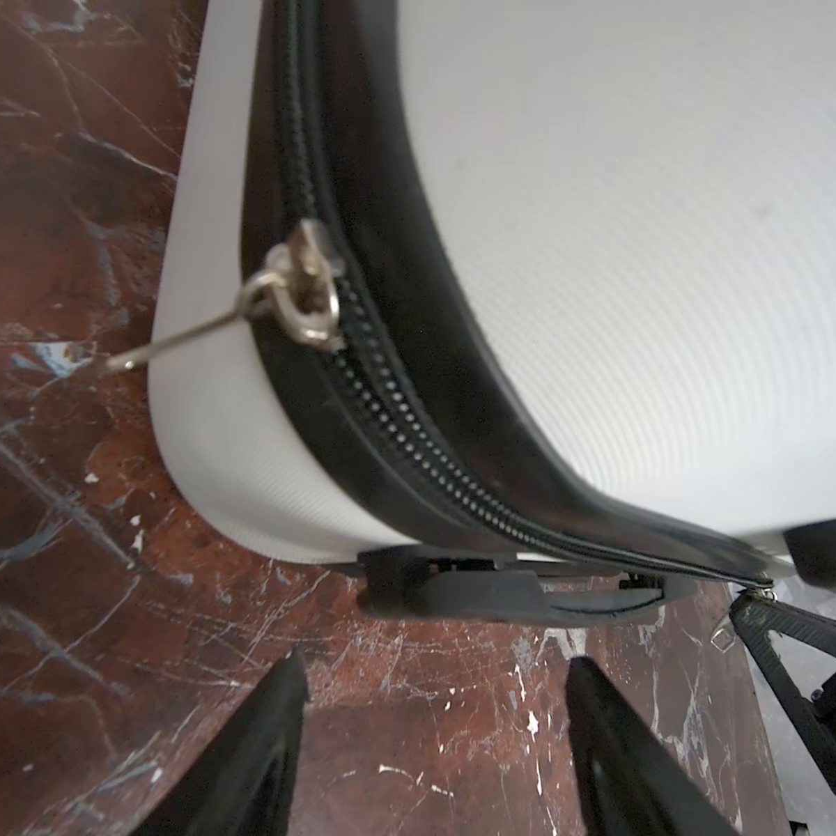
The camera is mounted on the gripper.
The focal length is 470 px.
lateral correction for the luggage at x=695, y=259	Right by 3.1 cm
